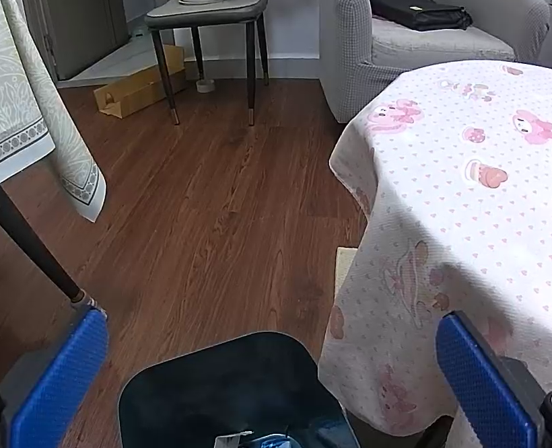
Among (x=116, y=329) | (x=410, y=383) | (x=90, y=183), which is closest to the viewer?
(x=410, y=383)

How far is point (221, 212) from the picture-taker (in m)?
1.095

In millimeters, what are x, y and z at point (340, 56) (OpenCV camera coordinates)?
(185, -472, 1097)

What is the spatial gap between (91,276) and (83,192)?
405 millimetres

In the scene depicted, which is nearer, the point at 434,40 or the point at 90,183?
the point at 90,183

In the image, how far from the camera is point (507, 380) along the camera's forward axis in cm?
7.3

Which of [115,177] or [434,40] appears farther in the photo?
[115,177]

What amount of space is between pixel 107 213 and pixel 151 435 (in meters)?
0.779

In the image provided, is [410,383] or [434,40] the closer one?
[410,383]

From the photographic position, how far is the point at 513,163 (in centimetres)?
28.5

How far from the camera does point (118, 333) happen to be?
80.5cm

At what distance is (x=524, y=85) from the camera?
41.1 cm

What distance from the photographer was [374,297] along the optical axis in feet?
0.968

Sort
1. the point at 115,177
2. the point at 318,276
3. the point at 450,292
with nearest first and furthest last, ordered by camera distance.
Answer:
the point at 450,292, the point at 318,276, the point at 115,177

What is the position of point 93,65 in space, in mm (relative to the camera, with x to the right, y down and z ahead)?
(-1177, -1004, 2334)

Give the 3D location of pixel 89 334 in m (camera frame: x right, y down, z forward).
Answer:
(-0.049, 0.030, 0.100)

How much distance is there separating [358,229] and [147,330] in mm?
551

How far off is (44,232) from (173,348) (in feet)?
1.923

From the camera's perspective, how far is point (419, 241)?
241 millimetres

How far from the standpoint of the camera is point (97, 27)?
7.601 feet

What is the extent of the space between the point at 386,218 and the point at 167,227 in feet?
2.846

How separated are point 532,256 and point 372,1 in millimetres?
1387

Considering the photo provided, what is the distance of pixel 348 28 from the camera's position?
1017mm
